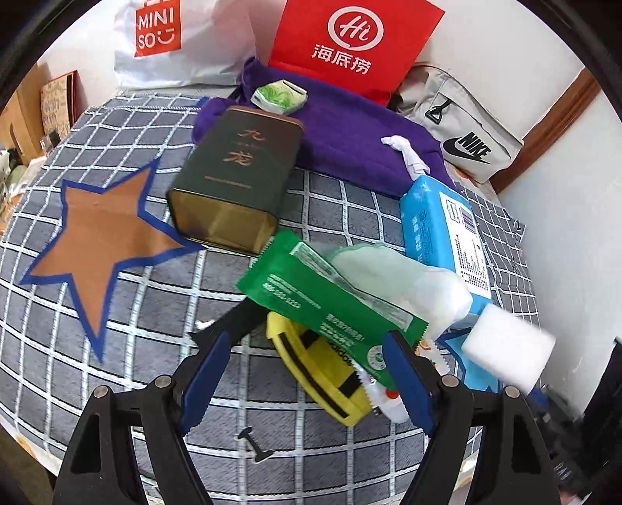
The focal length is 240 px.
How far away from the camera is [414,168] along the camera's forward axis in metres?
0.30

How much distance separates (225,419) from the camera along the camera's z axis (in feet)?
0.44

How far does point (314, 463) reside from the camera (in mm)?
139

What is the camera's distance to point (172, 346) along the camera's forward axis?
0.14m

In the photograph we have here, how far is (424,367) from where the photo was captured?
0.08 metres

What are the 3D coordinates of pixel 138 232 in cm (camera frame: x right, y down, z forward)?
(-14.4, -3.2, 16.5)

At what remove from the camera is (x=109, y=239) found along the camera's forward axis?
0.500 feet

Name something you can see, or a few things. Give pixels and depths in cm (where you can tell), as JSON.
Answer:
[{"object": "brown star", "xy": [101, 237]}, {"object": "white Miniso bag", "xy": [175, 39]}, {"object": "blue tissue pack", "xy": [443, 229], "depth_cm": 20.0}, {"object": "pale green cloth", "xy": [393, 276], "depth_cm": 18.1}, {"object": "white rag", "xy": [406, 152], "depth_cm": 31.4}, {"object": "red paper bag", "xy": [350, 43]}]

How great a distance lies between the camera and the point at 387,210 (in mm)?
268

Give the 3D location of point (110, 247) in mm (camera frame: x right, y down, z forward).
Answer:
(-166, -19, 151)

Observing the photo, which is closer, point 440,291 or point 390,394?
point 390,394

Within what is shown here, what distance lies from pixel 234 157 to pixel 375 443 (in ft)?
0.82

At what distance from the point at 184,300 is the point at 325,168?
193 millimetres

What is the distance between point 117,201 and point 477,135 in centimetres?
59.1

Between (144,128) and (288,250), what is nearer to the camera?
(288,250)

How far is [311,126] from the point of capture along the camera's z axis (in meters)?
0.29

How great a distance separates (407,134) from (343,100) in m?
0.13
